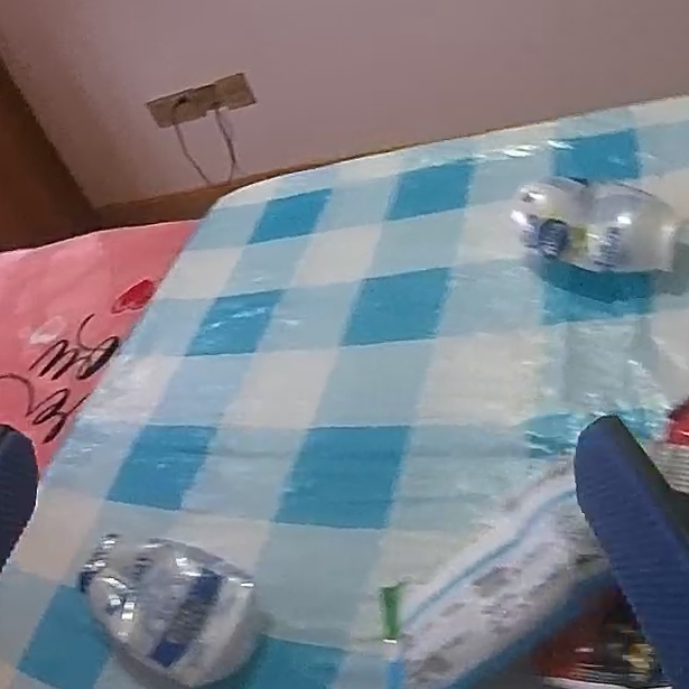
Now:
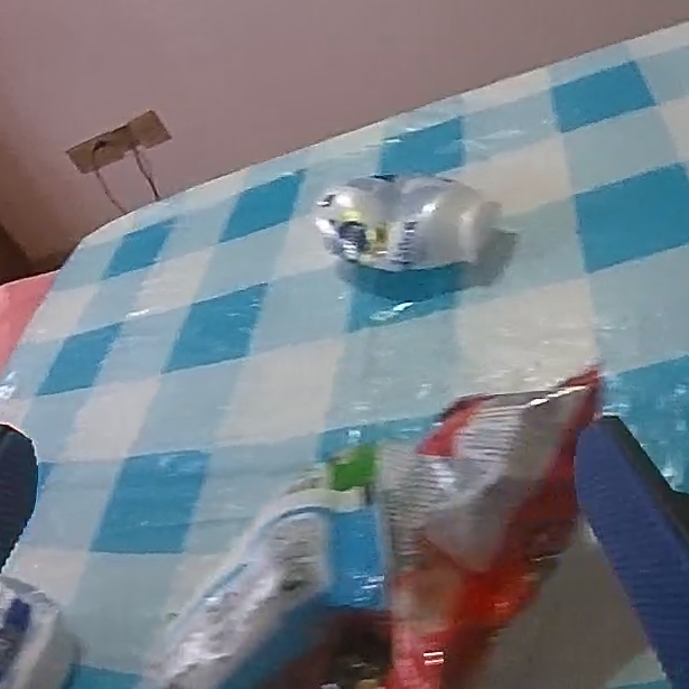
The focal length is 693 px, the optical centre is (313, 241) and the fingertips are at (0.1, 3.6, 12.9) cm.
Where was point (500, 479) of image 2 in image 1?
out of view
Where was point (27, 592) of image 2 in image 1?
[213, 562]
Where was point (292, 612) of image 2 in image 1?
[580, 584]
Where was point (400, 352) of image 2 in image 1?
[601, 348]
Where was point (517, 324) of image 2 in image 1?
out of view
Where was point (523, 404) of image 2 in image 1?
out of view
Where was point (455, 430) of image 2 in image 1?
out of view
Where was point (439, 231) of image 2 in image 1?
[640, 239]
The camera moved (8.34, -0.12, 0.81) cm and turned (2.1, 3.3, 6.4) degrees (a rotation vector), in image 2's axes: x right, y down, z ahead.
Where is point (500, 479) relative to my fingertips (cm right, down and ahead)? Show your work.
Match in image 1: out of view, so can't triangulate
Estimated depth ≈ 15.8 cm
Right of the camera ≈ 4.6 cm
Down from the camera ≈ 5.8 cm
From the fingertips = (right, down, depth) - fingertips = (4.6, 5.8, 15.8) - (0.1, 3.6, 12.9) = (4.5, 2.2, 2.9) cm
If I closed now, would that point be between the fingertips? no
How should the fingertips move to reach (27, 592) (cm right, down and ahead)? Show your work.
Match in image 1: (213, 562)
Lens distortion: too large to triangulate
Estimated depth ≈ 25.8 cm
Right of the camera ≈ -12.6 cm
Down from the camera ≈ 15.5 cm
From the fingertips = (right, down, depth) - fingertips = (-12.6, 15.5, 25.8) - (0.1, 3.6, 12.9) = (-12.7, 11.9, 12.9) cm
If I closed now, would that point be between the fingertips? no
